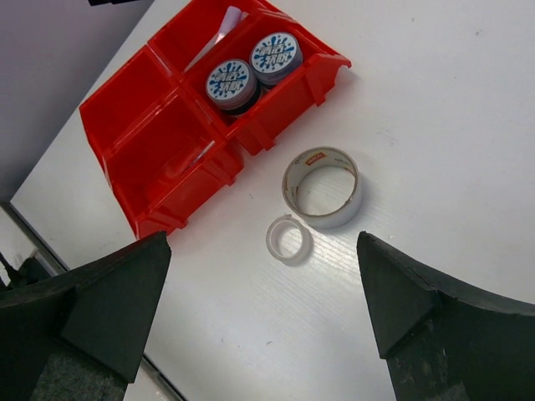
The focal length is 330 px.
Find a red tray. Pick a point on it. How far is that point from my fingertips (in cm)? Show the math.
Where the fingertips would meet: at (261, 240), depth ≈ 14.9 cm
Red tray: at (251, 134), depth ≈ 40.0 cm
Ahead = object depth - fingertip depth = 40.0 - 14.9 = 25.1 cm
Right of the fingertips ≈ -2.3 cm
Down from the fingertips ≈ -9.7 cm
Straight-line distance = √(ahead² + right² + down²) = √(25.1² + (-2.3)² + (-9.7)²) = 27.0 cm
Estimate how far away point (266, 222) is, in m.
0.409
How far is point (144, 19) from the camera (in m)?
0.635
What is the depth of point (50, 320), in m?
0.072
